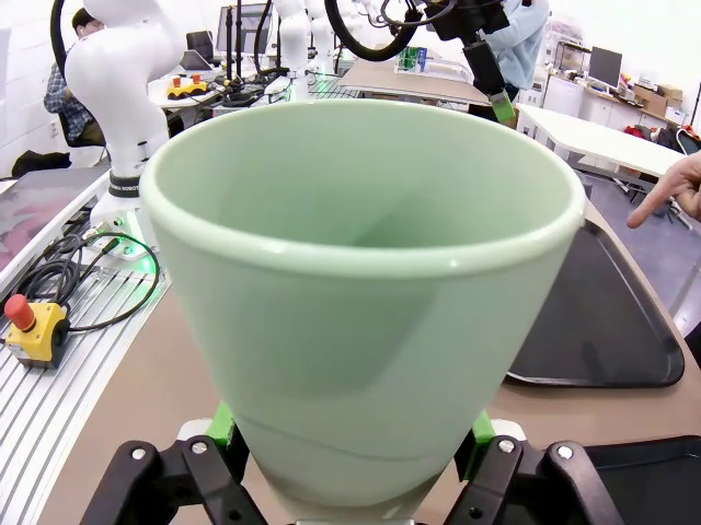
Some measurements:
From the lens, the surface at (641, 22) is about 281 cm away.
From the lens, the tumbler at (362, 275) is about 4 cm away.
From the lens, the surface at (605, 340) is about 35 cm away.
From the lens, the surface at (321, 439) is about 7 cm away.
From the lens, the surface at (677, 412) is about 27 cm away.
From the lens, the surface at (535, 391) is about 30 cm away.
